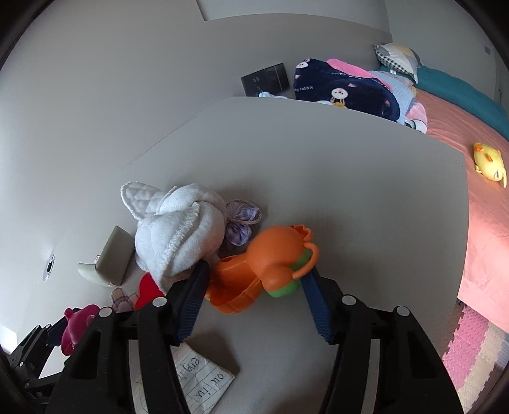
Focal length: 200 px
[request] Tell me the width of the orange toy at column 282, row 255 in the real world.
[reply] 31 mm.
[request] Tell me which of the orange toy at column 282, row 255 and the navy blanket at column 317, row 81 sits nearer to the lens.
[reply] The orange toy.
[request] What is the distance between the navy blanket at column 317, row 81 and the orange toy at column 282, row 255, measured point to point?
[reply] 512 mm.
